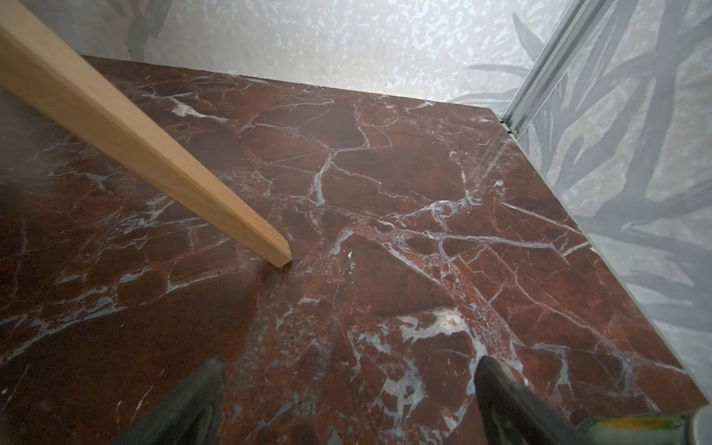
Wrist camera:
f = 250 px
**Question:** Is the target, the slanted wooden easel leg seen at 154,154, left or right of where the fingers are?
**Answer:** To center on the slanted wooden easel leg seen at 154,154, the arm must translate left.

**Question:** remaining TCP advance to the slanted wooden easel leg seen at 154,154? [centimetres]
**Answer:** For the fingertips to be even with the slanted wooden easel leg seen at 154,154, the arm must advance 3.5 centimetres.

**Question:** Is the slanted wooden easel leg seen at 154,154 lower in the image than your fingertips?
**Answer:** No.

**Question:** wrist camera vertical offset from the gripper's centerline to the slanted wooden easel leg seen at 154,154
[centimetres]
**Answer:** Looking through the wrist camera, the vertical separation between the gripper's forward line and the slanted wooden easel leg seen at 154,154 is 6.7 centimetres up.

